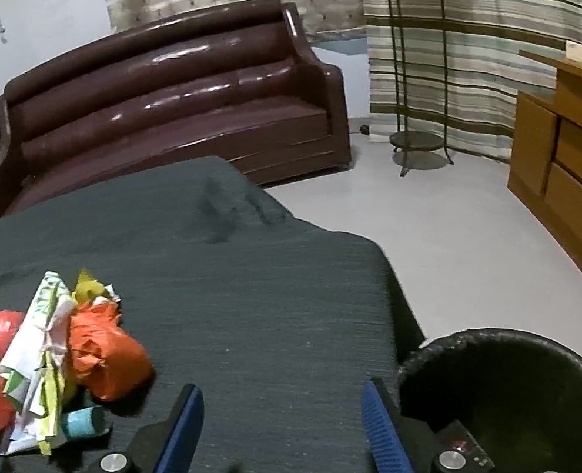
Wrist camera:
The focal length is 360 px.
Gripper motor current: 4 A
Q1. Which of pixel (84,185) and the floor at (481,236) is the camera farther from?
A1. Pixel (84,185).

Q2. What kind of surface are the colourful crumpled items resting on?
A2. A dark tabletop

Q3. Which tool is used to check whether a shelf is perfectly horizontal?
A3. A spirit level is used to check that a shelf is horizontal.

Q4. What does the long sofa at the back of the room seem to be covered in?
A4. Shiny leather or imitation leather

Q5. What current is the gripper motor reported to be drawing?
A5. The gripper motor is drawing 4 A.

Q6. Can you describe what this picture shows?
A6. A dark table with colourful crumpled wrappers on its left and a round black container at the lower right stands in a room with a dark red sofa, a thin metal stand, a striped curtain and wooden furniture.

Q7. The thin metal stand at (418,83) and pixel (444,40): which of them is farther from the lens?
A7. The thin metal stand at (418,83).

Q8. Pixel (312,316): less than 0.5 ft from camera? Answer yes or no.
A8. No.

